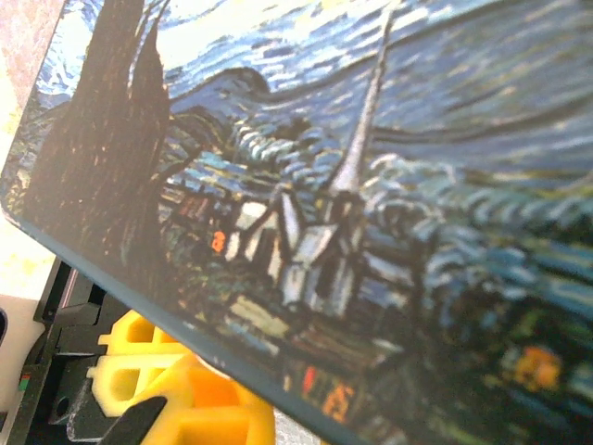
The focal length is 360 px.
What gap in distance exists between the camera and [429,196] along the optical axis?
0.153 feet

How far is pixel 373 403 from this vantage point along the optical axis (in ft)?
0.154

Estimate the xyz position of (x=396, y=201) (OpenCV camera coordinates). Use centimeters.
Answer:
(1.3, -0.2, 4.9)

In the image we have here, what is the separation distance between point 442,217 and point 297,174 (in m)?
0.023

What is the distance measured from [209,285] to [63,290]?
122 mm

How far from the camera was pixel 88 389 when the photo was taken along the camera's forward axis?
119mm

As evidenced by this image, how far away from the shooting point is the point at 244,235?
0.061m

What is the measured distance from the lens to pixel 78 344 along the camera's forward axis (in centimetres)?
12.6

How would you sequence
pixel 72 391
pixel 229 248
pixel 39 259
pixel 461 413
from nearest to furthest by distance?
pixel 461 413, pixel 229 248, pixel 72 391, pixel 39 259

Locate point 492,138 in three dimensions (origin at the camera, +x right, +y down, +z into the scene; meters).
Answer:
(0.023, -0.010, 0.044)

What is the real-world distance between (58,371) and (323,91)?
0.134m

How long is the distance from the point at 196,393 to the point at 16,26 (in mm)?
456

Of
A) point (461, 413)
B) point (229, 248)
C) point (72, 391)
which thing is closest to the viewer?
point (461, 413)

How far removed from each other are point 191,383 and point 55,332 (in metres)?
0.097

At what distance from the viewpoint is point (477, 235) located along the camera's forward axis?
0.143ft

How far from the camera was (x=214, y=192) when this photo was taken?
6.7 cm

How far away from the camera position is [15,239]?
21.26 inches

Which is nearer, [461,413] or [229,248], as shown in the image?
[461,413]

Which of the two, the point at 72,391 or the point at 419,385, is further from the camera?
the point at 72,391

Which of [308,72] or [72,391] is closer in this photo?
[308,72]

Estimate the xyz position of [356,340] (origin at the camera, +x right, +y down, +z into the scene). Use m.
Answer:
(0.008, 0.016, 0.049)

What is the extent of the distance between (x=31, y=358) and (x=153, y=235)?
10.7cm

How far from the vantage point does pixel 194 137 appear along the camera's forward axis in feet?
0.235
